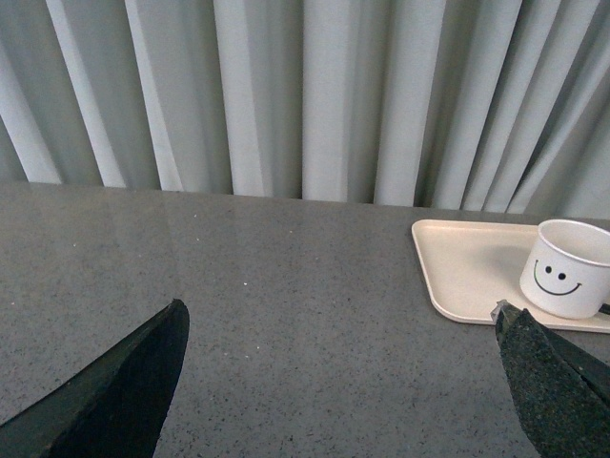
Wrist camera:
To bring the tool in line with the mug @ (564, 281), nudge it right.
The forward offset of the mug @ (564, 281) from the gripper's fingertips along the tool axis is 9.8 inches.
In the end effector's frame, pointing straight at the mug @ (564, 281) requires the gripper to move down.
